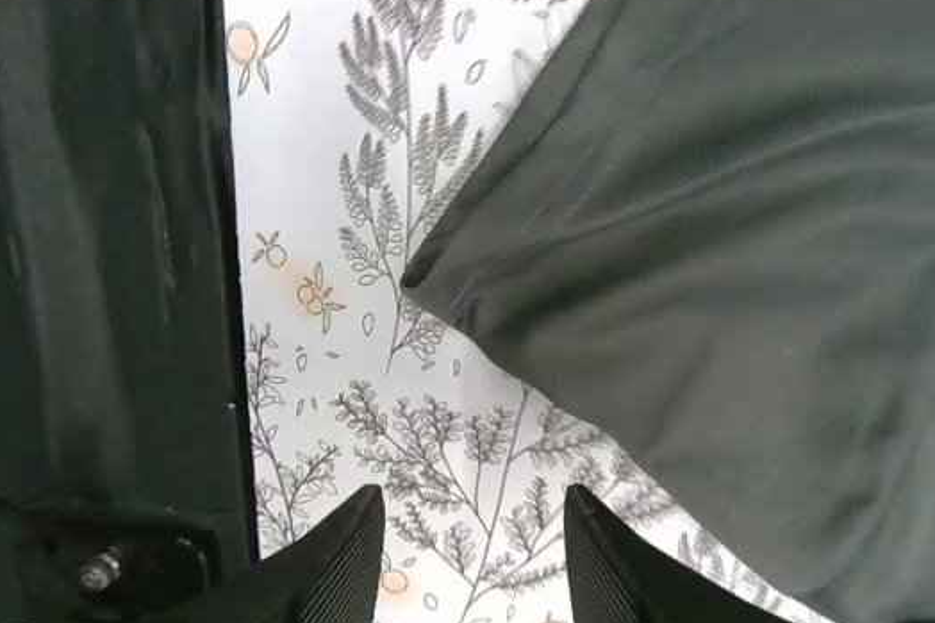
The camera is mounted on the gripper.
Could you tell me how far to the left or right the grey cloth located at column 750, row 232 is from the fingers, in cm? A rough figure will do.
right 7 centimetres

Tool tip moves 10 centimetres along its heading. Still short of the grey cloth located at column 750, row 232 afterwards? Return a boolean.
false

